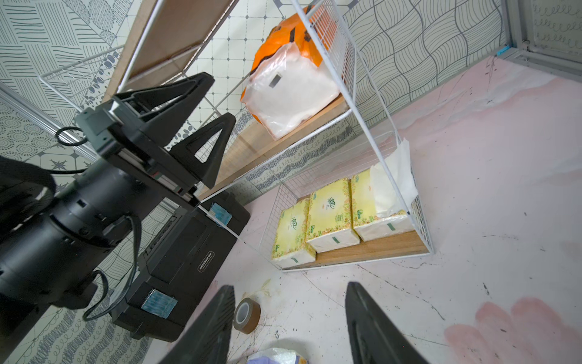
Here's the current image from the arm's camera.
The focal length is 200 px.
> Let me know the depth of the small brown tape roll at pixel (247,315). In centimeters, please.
41.6
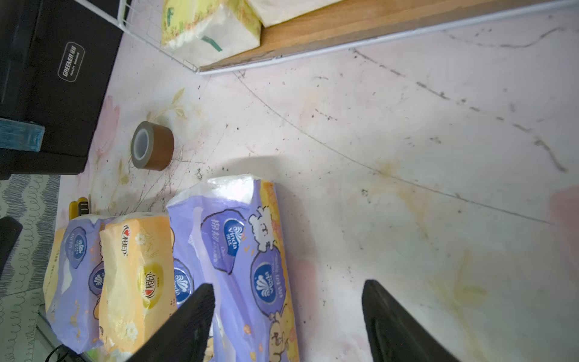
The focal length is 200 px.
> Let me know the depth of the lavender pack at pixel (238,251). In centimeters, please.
13.8
